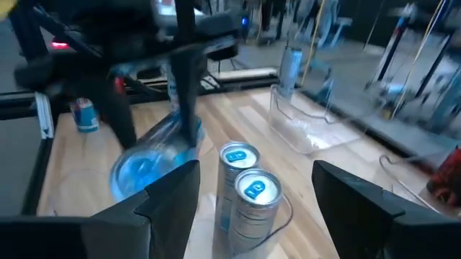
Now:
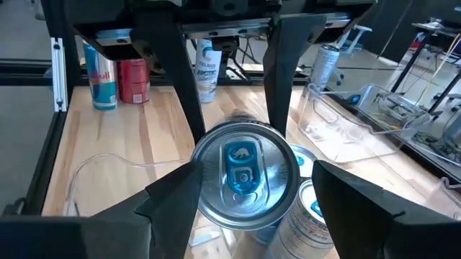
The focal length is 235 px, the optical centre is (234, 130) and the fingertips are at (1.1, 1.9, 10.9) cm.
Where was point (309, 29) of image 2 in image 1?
[191, 59]
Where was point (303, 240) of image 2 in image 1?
[244, 221]
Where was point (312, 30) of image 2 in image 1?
[194, 59]
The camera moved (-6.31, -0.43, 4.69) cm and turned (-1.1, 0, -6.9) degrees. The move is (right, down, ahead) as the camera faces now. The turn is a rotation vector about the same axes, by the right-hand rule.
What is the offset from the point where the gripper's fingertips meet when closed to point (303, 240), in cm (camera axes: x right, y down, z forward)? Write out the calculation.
Same point in image 1: (244, 221)
Lens distortion: small
With the camera's turn undone = (244, 221) rotated by (1.1, 0, 6.9) degrees = (233, 216)
Shift in x = 233 - 303 = -70 px
Pixels from centre = 233 - 234 = -1 px
Depth = (focal length * move right - pixels from centre * move ahead) / shift = (235 * (-6.31) - (-1) * 4.69) / (-70) = (-1482.85 - (-4.69)) / (-70) = -1478.16 / (-70) = 21.1 cm
Right of the camera ≈ 6.3 cm
Down from the camera ≈ 10.0 cm
From the fingertips = (right, down, depth) - fingertips = (6.3, 10.0, 21.1) - (1.1, 1.9, 10.9) = (5.2, 8.1, 10.2) cm
Between the fingers? no
